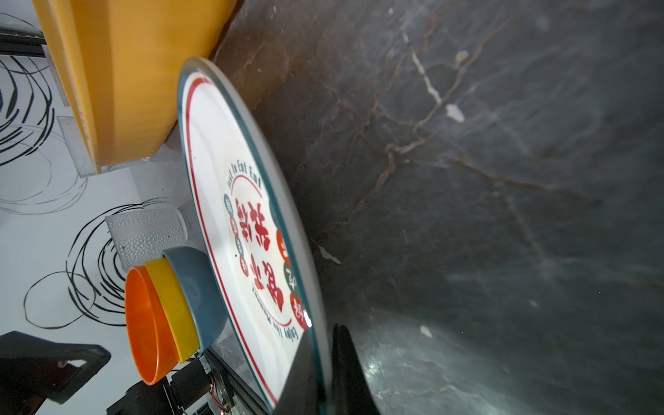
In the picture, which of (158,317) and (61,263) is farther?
(61,263)

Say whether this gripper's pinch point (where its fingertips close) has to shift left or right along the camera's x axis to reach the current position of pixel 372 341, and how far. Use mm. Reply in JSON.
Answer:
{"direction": "right", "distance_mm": 26}

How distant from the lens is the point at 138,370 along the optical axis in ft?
0.809

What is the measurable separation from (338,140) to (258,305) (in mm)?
144

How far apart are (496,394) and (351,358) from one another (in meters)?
0.054

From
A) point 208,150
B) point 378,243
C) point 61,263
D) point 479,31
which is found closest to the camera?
point 479,31

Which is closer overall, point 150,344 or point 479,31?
point 479,31

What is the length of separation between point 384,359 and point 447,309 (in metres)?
0.050

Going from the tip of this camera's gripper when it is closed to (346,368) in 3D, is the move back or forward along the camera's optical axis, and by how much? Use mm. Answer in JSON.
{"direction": "back", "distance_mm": 25}

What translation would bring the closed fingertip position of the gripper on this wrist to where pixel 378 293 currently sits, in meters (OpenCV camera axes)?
(0.026, -0.013, 0.013)

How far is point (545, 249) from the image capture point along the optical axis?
0.061 meters

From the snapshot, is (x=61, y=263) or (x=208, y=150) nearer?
(x=208, y=150)

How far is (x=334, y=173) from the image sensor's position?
0.107 m

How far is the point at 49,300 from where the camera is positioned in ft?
1.806

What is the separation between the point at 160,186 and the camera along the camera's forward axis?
39.5cm

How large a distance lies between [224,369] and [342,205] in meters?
0.437

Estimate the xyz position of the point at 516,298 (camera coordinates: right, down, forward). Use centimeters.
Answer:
(5.7, 2.6, 6.9)

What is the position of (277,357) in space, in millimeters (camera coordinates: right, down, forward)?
(-33, 100, 163)

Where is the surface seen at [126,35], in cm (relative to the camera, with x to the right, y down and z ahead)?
(-8.3, -6.7, 9.7)

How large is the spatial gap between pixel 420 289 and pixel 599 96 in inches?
2.76

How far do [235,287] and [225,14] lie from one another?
0.186 m

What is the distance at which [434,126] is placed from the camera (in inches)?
2.84

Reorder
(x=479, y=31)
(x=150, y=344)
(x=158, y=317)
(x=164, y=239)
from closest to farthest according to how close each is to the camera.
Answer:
1. (x=479, y=31)
2. (x=158, y=317)
3. (x=150, y=344)
4. (x=164, y=239)

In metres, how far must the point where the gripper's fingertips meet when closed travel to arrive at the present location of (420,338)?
0.041

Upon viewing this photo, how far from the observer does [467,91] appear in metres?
0.064

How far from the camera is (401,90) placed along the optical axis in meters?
0.076

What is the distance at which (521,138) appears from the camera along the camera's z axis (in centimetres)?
5.9
